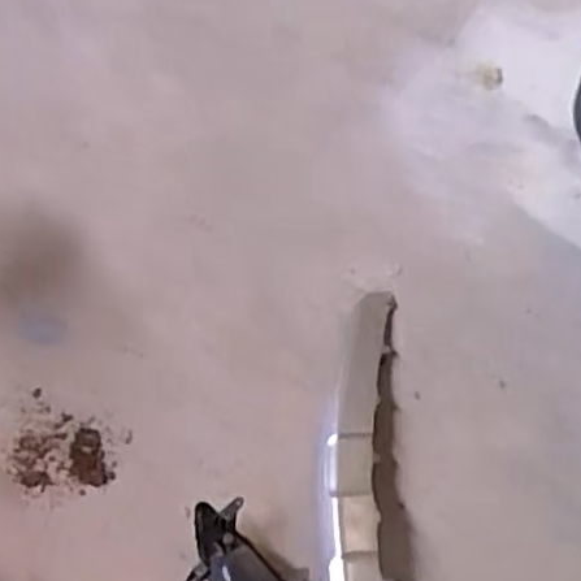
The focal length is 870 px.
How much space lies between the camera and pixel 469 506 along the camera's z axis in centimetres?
171.4

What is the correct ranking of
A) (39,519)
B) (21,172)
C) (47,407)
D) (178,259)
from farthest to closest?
(21,172)
(178,259)
(47,407)
(39,519)

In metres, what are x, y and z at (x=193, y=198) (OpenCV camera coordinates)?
(-0.218, -0.203, 1.943)

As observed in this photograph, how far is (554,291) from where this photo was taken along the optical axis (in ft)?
6.43

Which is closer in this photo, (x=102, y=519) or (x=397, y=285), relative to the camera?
(x=102, y=519)

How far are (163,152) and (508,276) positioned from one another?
0.85m

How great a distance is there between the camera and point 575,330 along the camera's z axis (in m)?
1.89

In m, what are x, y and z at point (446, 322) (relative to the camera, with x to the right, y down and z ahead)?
(0.331, 0.071, 1.870)

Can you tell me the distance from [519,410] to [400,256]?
1.426 ft

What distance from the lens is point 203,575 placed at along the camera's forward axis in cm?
142.8

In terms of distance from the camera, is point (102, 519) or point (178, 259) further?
point (178, 259)

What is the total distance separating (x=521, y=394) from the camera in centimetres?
176.8

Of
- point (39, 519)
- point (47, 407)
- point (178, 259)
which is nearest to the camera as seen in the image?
point (39, 519)

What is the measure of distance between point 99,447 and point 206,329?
0.33 meters

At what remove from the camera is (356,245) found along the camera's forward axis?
77.64 inches

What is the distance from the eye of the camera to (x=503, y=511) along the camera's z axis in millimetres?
1693

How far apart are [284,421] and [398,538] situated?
0.33 metres

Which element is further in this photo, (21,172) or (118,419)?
(21,172)

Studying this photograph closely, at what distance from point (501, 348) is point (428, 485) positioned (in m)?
0.33

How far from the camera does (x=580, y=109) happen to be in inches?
65.21

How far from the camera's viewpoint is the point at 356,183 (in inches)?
86.46

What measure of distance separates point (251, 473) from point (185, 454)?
5.19 inches

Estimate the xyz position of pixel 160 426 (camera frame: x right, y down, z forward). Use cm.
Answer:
(-25.0, 26.3, 165.5)
